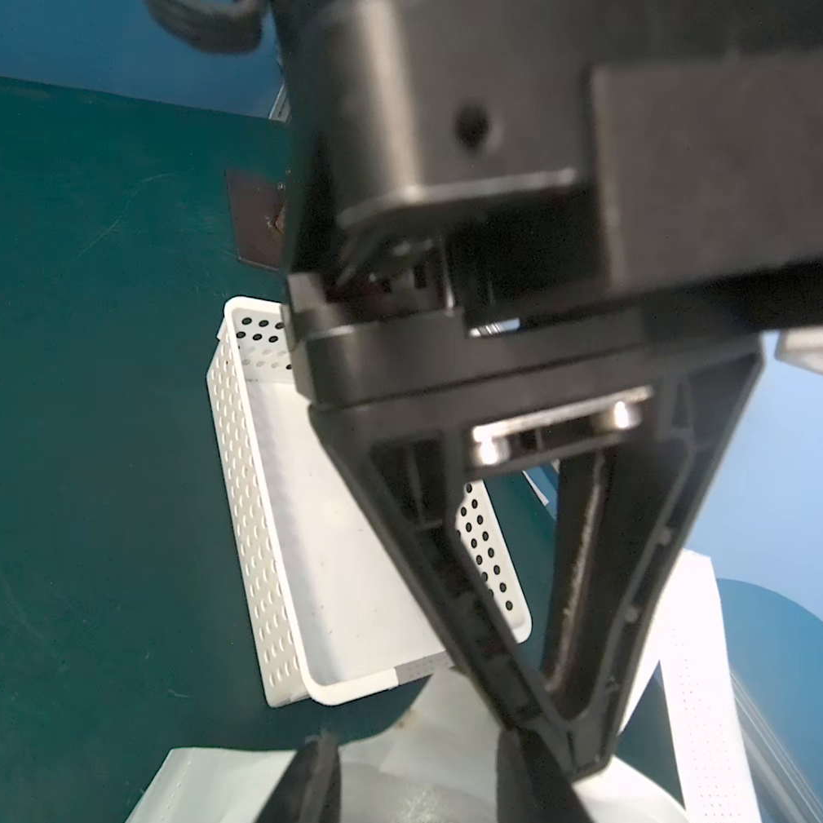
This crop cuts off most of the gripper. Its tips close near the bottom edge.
Input: Compute the distance from the fingertips to the white perforated basket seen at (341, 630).
[A] 377 mm [B] 190 mm
Output: A
